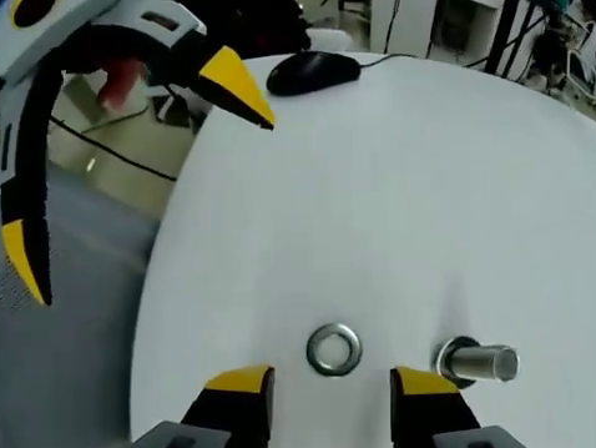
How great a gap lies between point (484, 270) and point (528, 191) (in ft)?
0.34

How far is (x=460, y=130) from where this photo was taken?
0.22 m

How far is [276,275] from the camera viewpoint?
0.18 metres

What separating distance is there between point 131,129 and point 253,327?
1.74 meters

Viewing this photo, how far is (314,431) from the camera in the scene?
0.422 ft

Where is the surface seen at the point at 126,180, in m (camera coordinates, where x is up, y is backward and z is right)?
(0.270, -1.245, -0.958)

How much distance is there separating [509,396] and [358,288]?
0.14m

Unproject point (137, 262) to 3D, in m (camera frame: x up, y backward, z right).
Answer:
(-0.031, -0.209, -0.147)

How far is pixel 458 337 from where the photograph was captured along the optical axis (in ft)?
0.43

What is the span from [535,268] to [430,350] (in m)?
0.12

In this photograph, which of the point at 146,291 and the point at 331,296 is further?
the point at 146,291

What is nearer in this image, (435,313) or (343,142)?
(435,313)

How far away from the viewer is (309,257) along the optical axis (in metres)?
0.18

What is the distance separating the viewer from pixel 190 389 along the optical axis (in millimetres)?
152

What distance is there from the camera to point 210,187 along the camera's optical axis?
229mm

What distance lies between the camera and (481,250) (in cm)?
16.3

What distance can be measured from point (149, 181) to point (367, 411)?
1.37 metres

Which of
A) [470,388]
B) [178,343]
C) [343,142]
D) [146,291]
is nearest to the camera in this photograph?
[470,388]

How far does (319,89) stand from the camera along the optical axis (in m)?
0.27

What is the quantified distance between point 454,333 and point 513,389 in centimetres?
7.0

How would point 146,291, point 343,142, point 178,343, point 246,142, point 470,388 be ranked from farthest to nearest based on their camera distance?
point 246,142 → point 343,142 → point 146,291 → point 178,343 → point 470,388

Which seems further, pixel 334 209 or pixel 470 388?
pixel 334 209

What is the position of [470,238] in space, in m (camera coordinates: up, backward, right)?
(-0.008, -0.168, 0.129)
